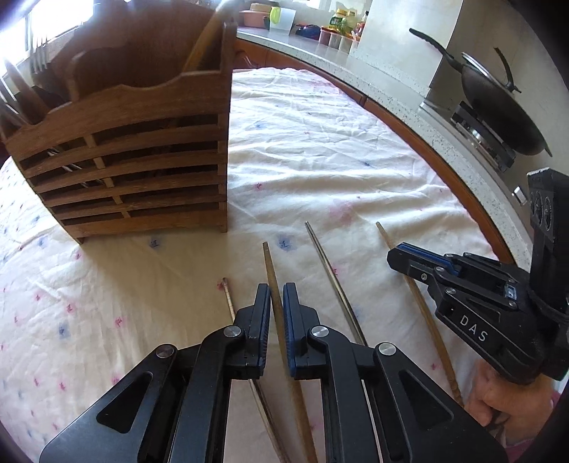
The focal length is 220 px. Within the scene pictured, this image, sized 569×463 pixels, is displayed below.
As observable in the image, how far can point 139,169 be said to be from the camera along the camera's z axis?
0.323 ft

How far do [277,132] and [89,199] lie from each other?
216 millimetres

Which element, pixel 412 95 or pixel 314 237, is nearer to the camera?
pixel 314 237

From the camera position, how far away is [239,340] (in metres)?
0.074

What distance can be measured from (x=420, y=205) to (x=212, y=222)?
0.777 ft

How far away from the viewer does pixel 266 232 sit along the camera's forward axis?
17.0 cm

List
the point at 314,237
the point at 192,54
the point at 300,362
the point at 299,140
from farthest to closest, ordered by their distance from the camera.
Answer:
the point at 299,140 → the point at 314,237 → the point at 192,54 → the point at 300,362

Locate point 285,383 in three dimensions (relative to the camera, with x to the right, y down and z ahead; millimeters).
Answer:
(7, 91, 112)

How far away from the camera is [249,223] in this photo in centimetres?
17.1

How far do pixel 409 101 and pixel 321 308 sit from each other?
48.6 centimetres

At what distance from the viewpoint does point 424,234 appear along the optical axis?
20.1 centimetres

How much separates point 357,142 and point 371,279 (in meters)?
0.200

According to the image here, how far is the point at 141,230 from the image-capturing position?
0.142 m

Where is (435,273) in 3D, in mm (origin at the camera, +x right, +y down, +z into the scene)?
(107, 26, 115)

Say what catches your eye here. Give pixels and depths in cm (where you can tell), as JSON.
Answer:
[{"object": "black wok", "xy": [498, 100]}, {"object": "thin metal chopstick", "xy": [228, 296], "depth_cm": 13.7}, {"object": "wooden slatted utensil holder", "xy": [142, 171], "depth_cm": 10.0}, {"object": "wooden chopstick", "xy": [269, 271], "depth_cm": 15.1}]

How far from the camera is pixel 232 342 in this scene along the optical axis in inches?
2.82

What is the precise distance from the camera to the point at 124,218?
12.7cm

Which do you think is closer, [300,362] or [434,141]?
[300,362]
